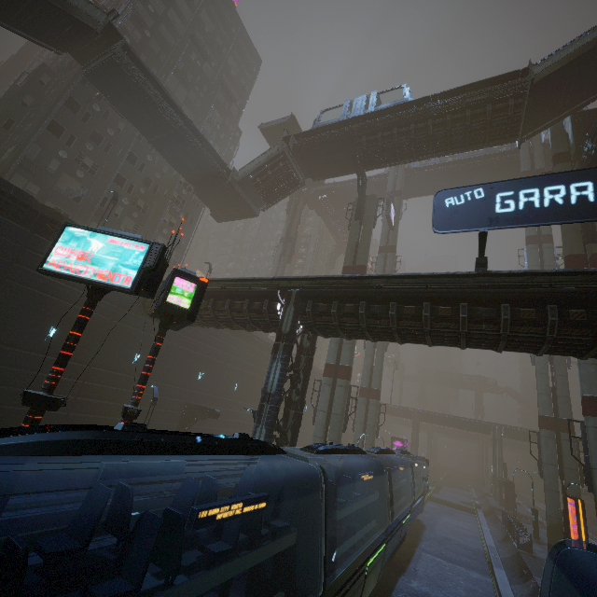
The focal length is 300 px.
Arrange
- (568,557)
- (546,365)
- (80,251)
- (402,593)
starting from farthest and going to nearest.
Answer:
(546,365), (402,593), (80,251), (568,557)

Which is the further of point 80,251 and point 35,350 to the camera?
point 35,350

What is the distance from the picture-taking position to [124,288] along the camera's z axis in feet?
25.1

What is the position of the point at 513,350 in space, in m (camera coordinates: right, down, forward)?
(8.89, 2.14, 12.34)

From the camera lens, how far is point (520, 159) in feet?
117

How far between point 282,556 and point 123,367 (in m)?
18.0

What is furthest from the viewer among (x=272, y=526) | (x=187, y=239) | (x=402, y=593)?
(x=187, y=239)

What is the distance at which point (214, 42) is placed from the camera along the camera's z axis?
43156mm

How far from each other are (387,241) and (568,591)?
36544 mm

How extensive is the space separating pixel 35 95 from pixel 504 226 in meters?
39.6

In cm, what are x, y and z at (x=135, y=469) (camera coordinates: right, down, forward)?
(-304, 320, 558)

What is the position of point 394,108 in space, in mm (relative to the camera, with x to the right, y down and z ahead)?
(7693, -15272, 24016)

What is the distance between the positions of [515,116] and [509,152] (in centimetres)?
2150

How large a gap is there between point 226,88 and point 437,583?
56.3 m

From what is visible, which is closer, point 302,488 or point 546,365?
point 302,488

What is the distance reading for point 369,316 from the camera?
13.5m

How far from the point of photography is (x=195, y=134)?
88.3ft

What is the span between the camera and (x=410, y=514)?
20297 mm

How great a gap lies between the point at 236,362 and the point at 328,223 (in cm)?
3646

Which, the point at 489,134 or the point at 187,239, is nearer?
the point at 489,134

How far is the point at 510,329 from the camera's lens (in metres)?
10.9

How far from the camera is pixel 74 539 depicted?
429 centimetres

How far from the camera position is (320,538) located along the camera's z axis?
741 cm
